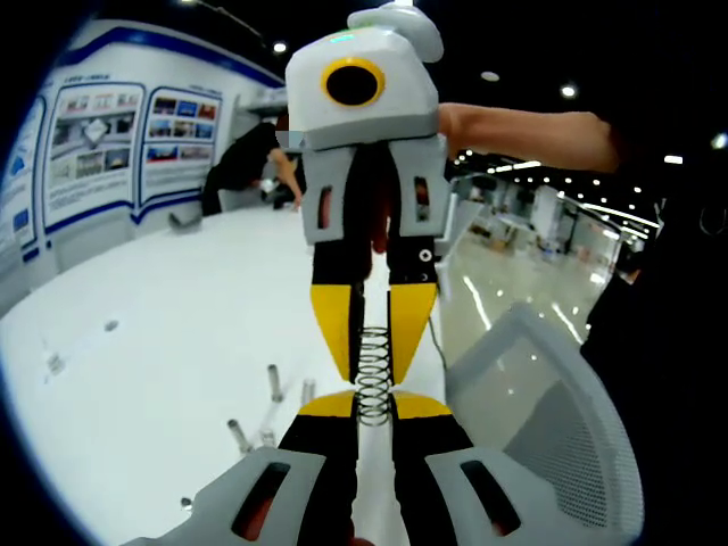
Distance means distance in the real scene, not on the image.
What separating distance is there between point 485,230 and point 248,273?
543.7 centimetres

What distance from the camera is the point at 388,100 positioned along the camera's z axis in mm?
88

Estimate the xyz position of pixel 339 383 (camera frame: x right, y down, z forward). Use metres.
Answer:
(-0.038, 0.143, 0.306)

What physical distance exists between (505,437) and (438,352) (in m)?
0.199

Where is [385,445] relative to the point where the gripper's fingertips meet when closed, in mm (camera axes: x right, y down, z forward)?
(16, 130, 110)

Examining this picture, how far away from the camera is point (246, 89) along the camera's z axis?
6.408 ft

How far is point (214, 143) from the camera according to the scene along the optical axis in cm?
193.6

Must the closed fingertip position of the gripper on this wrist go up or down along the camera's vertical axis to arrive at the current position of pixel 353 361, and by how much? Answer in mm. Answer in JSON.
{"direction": "up", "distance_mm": 21}

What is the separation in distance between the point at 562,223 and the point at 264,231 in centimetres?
611.5

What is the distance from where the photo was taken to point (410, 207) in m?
0.110

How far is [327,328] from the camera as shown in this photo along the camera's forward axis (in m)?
0.108

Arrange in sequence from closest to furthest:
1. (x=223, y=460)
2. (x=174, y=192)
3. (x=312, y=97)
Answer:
(x=312, y=97)
(x=223, y=460)
(x=174, y=192)

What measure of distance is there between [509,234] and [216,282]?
553.2cm

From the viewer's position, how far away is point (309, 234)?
0.118 m

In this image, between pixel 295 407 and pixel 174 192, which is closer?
pixel 295 407

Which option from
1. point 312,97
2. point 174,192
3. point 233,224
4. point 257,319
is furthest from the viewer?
point 174,192

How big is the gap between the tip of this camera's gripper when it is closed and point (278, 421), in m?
0.192

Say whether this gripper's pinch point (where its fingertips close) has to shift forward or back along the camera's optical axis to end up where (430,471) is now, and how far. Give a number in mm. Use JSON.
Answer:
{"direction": "back", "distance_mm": 68}

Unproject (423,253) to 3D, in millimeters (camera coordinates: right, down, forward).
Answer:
(25, -11, 105)

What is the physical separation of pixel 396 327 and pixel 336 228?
0.180ft

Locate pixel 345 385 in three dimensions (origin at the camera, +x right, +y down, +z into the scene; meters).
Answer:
(-0.031, 0.145, 0.306)

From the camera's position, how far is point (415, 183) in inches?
4.47

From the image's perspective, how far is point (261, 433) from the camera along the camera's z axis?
0.210 m

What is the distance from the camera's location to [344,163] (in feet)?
0.396

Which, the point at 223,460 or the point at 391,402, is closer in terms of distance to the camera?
the point at 391,402

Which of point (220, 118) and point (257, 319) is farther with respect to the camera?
point (220, 118)

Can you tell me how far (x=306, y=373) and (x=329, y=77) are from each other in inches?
12.99
